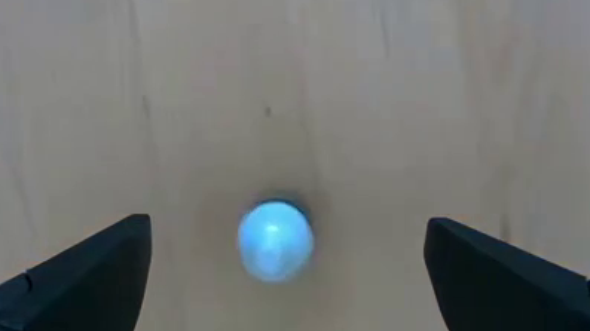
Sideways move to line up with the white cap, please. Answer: Around 0.003 m to the left.
